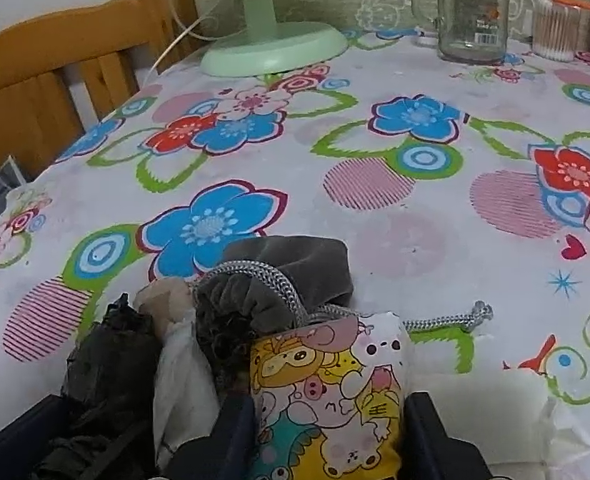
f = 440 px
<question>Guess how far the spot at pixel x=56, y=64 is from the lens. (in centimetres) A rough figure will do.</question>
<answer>66 centimetres</answer>
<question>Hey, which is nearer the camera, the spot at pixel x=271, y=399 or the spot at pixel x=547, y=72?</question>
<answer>the spot at pixel x=271, y=399</answer>
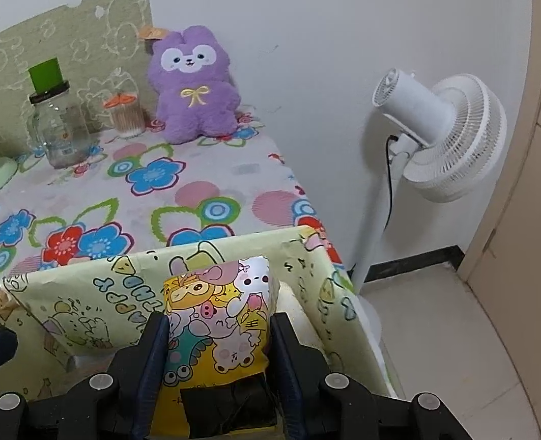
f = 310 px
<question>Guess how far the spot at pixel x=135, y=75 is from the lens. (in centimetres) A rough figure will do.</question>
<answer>52 centimetres</answer>
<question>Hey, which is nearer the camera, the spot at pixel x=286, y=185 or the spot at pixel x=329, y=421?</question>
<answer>the spot at pixel x=329, y=421</answer>
